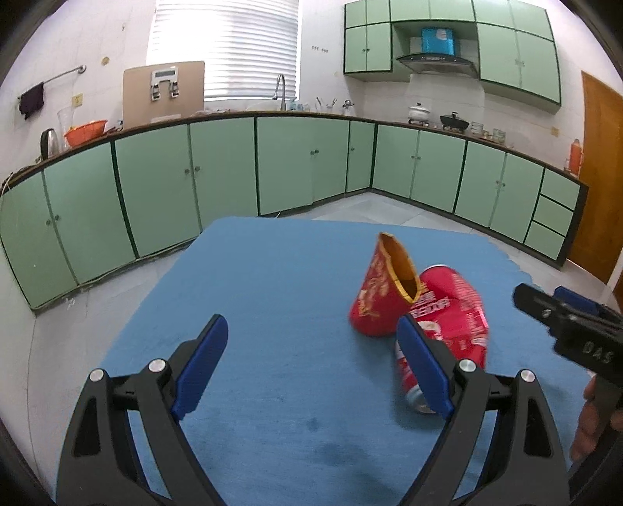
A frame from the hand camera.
which one closer to camera, point (122,306) or point (230,226)?
a) point (230,226)
b) point (122,306)

a) point (230,226)

Checking: how far is point (306,117) from point (122,306)?
a) 164.4 centimetres
b) 97.6 centimetres
c) 58.0 centimetres
d) 34.4 centimetres

a) 164.4 centimetres

Which is farther away in this picture, point (306,117) or point (402,138)?
a) point (306,117)
b) point (402,138)

b) point (402,138)

Distance, point (113,196) to point (402,138)?
a) 230.6 centimetres
b) 118.9 centimetres

a) 230.6 centimetres

What's the as-the-crow-flies distance from point (111,272) to point (332,102)?
a) 122.3 centimetres
b) 256.8 centimetres

b) 256.8 centimetres

Is point (113,196) farther from the camera than point (332,102)?
a) No
b) Yes

a) No

Estimate the distance between the camera and point (111,272).
a) 67.6 centimetres
b) 101.1 centimetres

b) 101.1 centimetres

